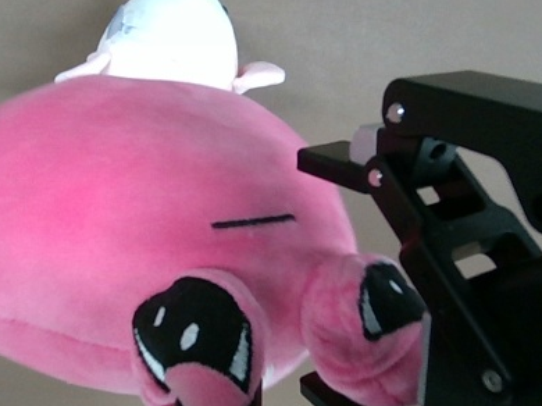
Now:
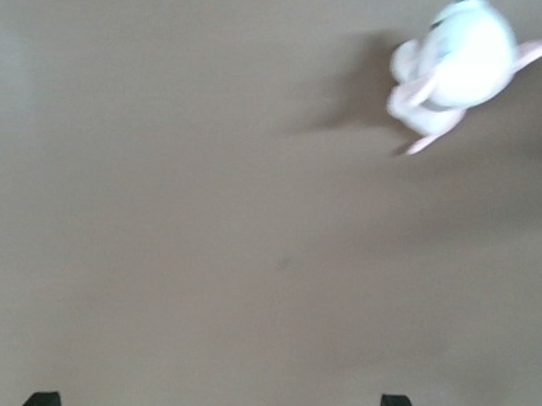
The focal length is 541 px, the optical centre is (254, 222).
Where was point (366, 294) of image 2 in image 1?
hidden
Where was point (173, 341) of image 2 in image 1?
out of view
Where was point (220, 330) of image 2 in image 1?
out of view
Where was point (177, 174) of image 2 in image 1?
out of view
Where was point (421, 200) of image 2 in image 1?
hidden
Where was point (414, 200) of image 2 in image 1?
hidden
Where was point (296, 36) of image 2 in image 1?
out of view
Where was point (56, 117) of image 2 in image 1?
out of view
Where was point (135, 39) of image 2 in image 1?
out of view
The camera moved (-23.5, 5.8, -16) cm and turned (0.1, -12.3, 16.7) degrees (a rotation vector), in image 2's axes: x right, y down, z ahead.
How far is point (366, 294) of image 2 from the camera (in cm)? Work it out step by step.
Same point in image 1: hidden, so can't triangulate
Depth ≈ 75.5 cm
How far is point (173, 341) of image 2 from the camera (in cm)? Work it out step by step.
Same point in image 1: out of view, so can't triangulate
Depth ≈ 73.1 cm
